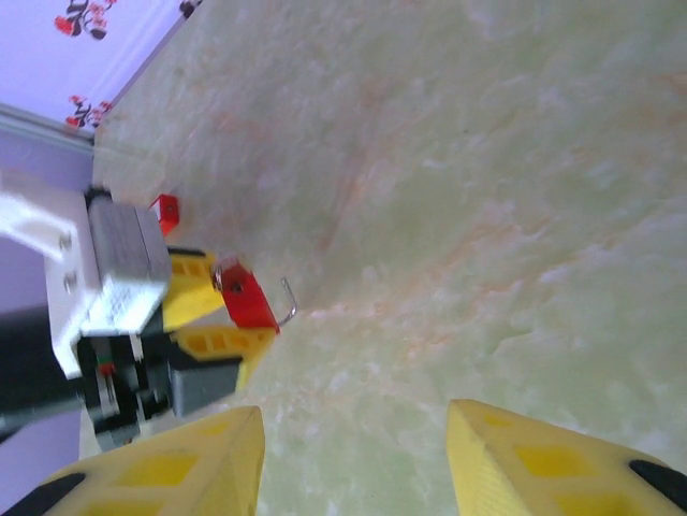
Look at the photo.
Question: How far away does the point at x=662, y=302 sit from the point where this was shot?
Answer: ~19.1 centimeters.

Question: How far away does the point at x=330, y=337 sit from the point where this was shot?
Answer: ~32.4 centimeters.

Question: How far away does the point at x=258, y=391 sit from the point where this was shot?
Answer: ~37.1 centimeters.

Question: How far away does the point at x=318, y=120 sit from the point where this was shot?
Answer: ~36.5 centimeters.

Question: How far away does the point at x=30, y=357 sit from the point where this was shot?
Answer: ~19.5 centimeters.

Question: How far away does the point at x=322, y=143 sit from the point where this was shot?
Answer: ~35.8 centimeters.

